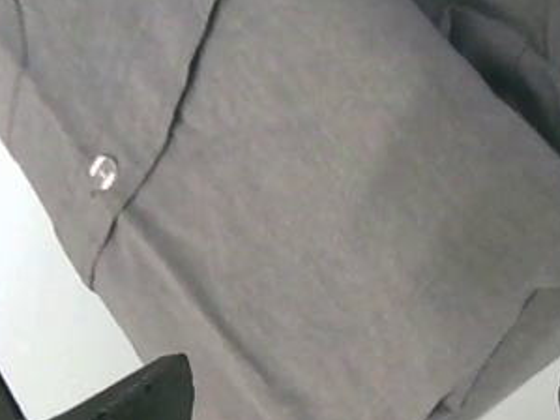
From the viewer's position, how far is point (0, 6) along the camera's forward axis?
0.30 m

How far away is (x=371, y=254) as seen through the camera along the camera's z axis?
0.656 feet

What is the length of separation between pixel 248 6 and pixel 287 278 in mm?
80

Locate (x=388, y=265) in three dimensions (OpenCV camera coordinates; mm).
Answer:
(29, 15, 196)

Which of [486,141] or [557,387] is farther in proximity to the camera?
[557,387]

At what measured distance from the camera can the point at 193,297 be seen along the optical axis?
250 mm

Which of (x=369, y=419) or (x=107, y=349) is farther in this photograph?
(x=107, y=349)

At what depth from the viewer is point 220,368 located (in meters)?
0.25

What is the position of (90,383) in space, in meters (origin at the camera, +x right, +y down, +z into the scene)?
(-0.111, 0.102, 0.439)

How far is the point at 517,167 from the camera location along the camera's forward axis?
0.17 metres

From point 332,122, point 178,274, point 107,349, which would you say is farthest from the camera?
point 107,349

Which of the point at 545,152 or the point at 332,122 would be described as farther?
the point at 332,122

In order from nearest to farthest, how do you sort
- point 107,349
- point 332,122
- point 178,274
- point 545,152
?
point 545,152
point 332,122
point 178,274
point 107,349

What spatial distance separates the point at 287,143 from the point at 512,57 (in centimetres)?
6.8

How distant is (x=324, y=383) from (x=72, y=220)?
4.90 inches

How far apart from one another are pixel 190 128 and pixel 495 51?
0.330 ft

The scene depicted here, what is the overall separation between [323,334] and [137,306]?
0.282ft

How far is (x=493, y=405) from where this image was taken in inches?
8.80

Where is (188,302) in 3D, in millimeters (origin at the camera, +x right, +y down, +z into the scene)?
(-31, 31, 251)

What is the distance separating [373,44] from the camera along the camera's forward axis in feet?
0.63

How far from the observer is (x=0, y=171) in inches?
19.05

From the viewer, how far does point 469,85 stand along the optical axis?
0.573 feet
